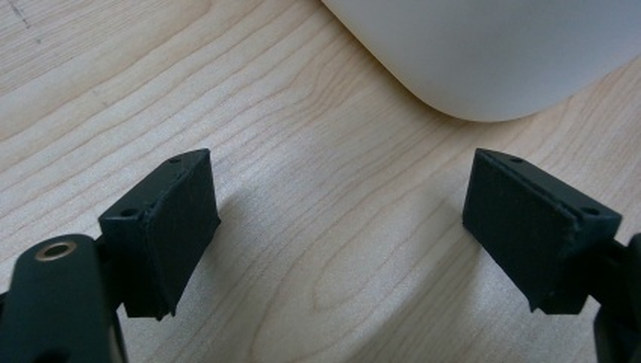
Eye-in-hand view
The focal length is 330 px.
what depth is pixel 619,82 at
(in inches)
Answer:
5.9 inches.
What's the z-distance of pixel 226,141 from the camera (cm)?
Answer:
12.9 centimetres.
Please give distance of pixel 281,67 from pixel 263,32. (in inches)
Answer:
0.8 inches.
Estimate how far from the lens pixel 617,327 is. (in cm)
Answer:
6.5 centimetres.
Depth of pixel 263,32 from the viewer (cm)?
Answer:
14.8 centimetres.
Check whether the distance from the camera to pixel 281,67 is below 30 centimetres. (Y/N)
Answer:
Y.
